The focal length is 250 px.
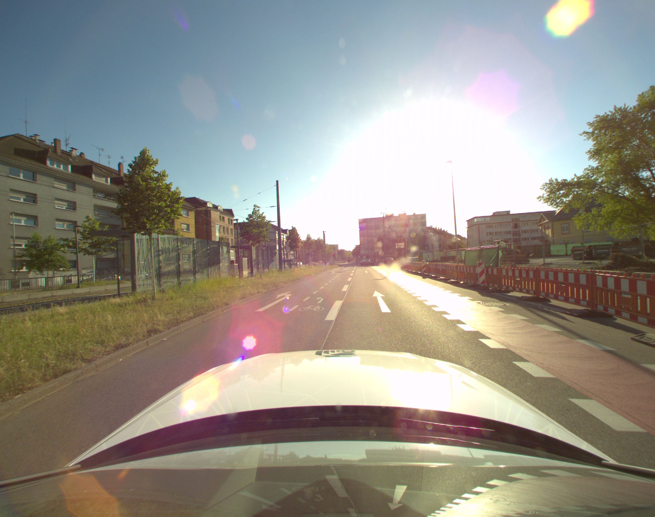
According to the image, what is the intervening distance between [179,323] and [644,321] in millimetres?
9848

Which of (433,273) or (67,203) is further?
(67,203)

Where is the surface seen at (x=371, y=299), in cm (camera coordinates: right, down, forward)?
(150, 159, 920)

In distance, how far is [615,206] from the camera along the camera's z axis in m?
32.5

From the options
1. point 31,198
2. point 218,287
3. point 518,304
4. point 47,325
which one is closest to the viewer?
point 47,325

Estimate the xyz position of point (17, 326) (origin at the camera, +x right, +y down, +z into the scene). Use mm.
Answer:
(-7073, 1531, 5514)

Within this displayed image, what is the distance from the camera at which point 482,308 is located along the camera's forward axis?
7.23m

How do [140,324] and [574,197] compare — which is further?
[574,197]

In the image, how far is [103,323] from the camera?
5.43 meters

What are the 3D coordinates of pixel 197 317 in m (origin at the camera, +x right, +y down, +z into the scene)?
(-3.57, 1.59, 6.50)

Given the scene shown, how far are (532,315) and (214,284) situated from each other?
41.5ft

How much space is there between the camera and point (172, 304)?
8.63 metres

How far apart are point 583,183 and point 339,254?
48.3 m

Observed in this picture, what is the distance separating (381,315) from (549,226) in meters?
80.7

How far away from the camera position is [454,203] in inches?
879

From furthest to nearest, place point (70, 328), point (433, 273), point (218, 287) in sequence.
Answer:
1. point (433, 273)
2. point (218, 287)
3. point (70, 328)

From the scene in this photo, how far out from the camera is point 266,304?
895 centimetres

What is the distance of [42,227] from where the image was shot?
3134 centimetres

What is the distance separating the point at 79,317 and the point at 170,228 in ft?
13.4

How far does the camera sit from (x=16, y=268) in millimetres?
26635

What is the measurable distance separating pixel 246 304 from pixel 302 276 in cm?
1192

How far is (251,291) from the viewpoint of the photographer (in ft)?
36.8

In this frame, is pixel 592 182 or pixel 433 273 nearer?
pixel 433 273
